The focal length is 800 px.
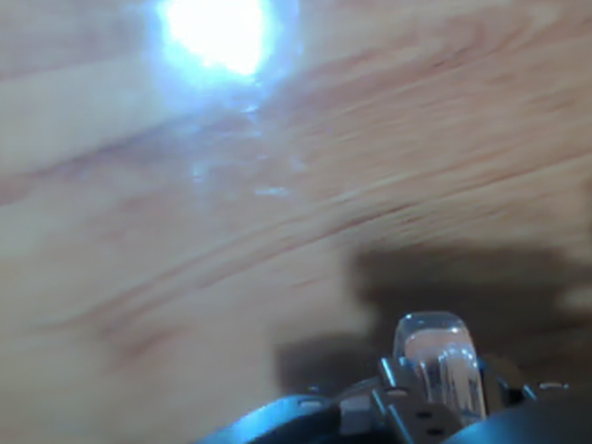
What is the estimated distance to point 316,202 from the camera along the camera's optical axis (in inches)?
15.14

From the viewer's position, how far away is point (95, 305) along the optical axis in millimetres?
387

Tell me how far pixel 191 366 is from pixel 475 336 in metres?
0.14

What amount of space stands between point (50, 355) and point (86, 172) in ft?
0.29

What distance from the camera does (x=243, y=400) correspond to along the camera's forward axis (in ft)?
1.29

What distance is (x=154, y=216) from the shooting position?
0.38m

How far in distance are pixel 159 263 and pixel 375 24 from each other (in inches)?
6.01

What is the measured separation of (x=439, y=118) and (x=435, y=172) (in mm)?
26

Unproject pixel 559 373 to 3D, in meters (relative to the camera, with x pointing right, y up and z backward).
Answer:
(0.129, -0.074, -0.397)

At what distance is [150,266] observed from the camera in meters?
0.39

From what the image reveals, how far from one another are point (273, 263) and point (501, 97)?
5.31 inches

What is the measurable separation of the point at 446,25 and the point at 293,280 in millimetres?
142

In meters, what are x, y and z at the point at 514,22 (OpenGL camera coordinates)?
(0.103, 0.095, -0.378)

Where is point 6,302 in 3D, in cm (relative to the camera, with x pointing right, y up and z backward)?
(-13.7, -3.8, -38.6)

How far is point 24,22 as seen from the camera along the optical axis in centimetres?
37.2

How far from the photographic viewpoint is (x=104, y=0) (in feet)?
1.22

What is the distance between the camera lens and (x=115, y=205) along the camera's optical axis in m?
0.38

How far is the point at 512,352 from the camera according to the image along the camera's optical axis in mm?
396
